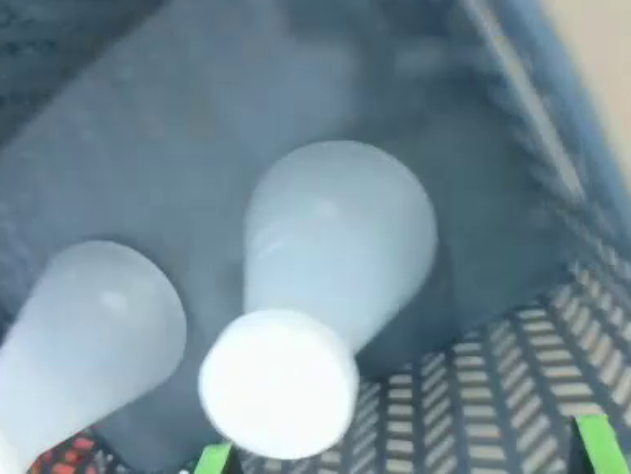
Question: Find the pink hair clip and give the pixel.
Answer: This image doesn't seem to have a pink hair clip in it.

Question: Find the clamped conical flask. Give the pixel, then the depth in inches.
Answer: This photo doesn't show any clamped conical flask.

